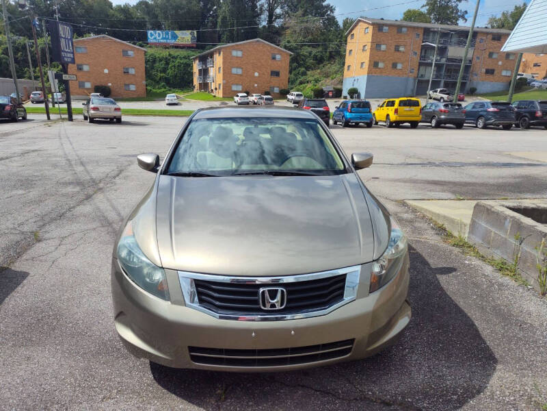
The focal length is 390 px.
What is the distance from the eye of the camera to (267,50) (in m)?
66.1

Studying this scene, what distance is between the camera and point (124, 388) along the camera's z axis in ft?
7.83

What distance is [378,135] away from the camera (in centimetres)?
1966

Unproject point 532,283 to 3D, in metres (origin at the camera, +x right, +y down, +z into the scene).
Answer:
(2.50, 0.76, 3.73)

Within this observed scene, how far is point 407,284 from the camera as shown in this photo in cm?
250

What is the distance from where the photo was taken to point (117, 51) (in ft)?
206

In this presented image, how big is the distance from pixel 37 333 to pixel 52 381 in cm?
65

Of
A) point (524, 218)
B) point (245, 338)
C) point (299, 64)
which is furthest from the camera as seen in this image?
point (299, 64)

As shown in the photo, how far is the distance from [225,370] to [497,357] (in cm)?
195

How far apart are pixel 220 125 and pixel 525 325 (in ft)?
10.6

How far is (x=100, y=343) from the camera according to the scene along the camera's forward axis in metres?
2.82

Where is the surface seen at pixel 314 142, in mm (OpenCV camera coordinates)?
(400, -615, 3795)

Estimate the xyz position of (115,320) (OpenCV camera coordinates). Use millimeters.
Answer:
(-966, 706, 2367)

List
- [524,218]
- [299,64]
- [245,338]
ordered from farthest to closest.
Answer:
[299,64]
[524,218]
[245,338]

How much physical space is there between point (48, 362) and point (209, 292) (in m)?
1.40

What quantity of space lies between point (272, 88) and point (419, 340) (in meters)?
67.8

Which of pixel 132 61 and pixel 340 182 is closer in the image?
pixel 340 182

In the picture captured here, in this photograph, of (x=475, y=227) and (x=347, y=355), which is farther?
(x=475, y=227)

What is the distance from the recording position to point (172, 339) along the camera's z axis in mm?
2098

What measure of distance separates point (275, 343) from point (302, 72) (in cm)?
7897

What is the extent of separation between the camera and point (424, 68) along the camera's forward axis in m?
63.6

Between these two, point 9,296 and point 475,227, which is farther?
point 475,227

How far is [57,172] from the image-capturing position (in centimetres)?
905
